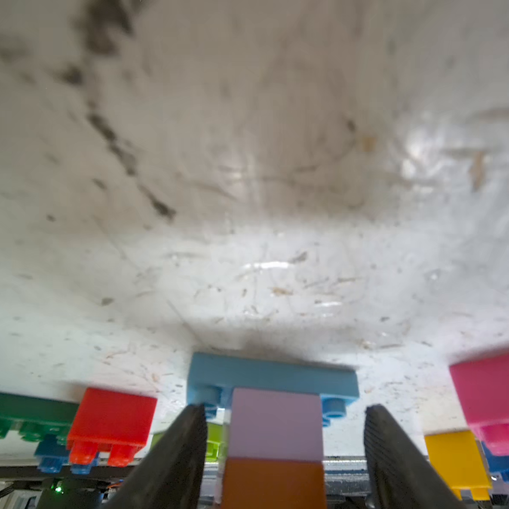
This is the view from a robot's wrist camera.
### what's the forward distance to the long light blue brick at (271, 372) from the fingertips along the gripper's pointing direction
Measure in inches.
The long light blue brick at (271, 372) is 0.5in ahead.

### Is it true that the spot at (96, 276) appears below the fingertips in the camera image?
No.

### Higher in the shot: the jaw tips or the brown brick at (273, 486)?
In the shot, the jaw tips appear higher than the brown brick at (273, 486).

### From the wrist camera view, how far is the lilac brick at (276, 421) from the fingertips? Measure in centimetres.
Close to 0.3cm.

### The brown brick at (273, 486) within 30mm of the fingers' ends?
yes

